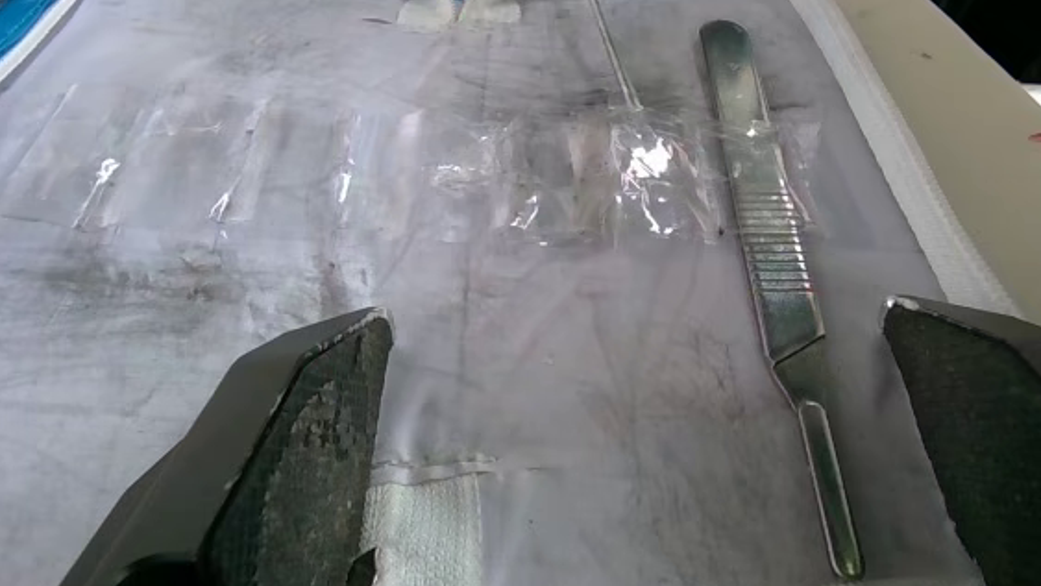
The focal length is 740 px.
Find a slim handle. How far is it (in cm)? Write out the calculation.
Pixel: (814, 420)
Endpoints: (807, 399), (850, 579)
Apparent span = sqrt((850 - 807)^2 + (579 - 399)^2) = 185 px
Real span: about 2.3 cm
Distance = focal length * real span / apparent span = 740 * 2.3 / 185 = 9.2 cm
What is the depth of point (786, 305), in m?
0.107
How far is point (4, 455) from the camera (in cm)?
8.6
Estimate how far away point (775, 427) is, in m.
0.095
